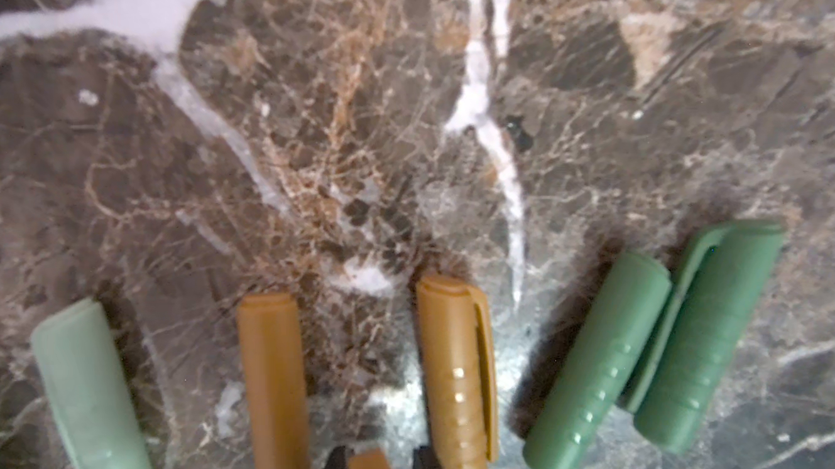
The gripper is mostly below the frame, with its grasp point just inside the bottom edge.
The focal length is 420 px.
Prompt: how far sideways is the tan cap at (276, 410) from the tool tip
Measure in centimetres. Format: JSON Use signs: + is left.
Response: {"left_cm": 2.2}

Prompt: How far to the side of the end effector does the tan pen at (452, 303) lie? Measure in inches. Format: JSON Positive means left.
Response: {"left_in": -0.6}

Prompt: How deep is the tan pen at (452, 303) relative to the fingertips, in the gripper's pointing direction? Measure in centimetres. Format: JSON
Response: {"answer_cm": 1.2}

